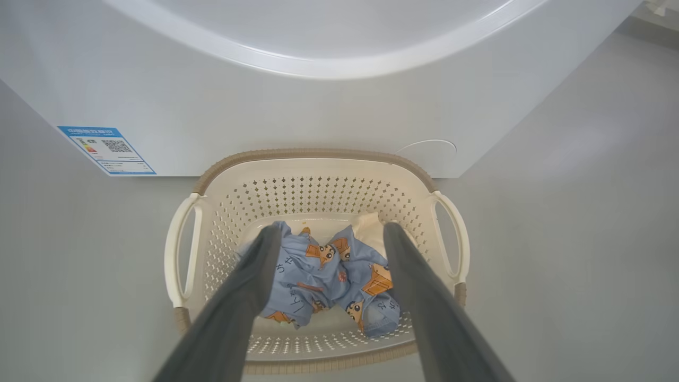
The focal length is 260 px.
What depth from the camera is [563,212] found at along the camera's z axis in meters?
0.52

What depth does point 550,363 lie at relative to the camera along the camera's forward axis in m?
0.38

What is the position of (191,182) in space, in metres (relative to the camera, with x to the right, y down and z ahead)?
(-0.237, -0.003, 0.421)

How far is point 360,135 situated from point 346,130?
0.079 ft

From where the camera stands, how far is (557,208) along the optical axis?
518mm

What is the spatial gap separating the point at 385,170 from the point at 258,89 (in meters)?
0.18

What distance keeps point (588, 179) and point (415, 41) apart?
60.3 cm

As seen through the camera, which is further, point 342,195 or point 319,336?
point 342,195

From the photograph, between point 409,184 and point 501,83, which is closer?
point 501,83

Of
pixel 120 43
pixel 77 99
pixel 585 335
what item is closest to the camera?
pixel 120 43

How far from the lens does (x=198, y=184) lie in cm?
28.2

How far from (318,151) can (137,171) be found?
0.881ft

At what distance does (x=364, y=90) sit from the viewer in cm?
28.0

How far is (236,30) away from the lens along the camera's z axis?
8.71 inches

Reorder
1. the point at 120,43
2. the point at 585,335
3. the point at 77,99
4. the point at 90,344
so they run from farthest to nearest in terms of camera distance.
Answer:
the point at 585,335, the point at 90,344, the point at 77,99, the point at 120,43

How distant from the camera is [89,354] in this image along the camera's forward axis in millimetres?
299

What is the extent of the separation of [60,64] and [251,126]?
0.17 m

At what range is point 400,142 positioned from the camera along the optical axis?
14.56 inches

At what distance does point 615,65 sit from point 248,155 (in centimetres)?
129.6

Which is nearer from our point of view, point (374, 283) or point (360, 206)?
point (374, 283)

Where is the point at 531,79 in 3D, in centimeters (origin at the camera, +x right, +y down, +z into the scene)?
(21.3, -11.6, 28.4)

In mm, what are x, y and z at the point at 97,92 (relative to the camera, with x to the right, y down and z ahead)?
(-234, -90, 245)

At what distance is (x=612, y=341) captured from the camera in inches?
15.88
